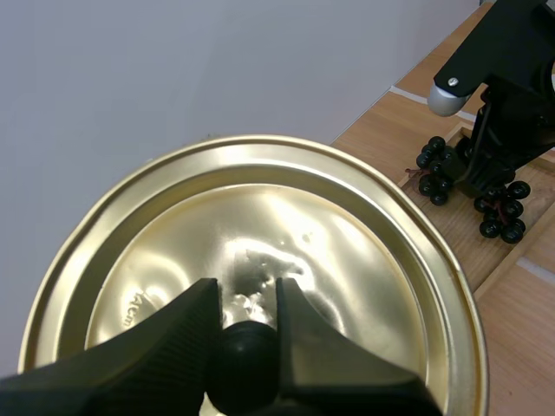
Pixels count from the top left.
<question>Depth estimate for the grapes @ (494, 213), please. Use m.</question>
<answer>0.379 m.</answer>
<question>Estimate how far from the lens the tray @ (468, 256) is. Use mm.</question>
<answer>385 mm.</answer>
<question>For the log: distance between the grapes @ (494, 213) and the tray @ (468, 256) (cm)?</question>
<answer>5.6 cm.</answer>
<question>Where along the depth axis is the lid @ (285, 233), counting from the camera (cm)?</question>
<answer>14.0 cm.</answer>
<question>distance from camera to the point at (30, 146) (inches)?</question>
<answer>11.5 in.</answer>
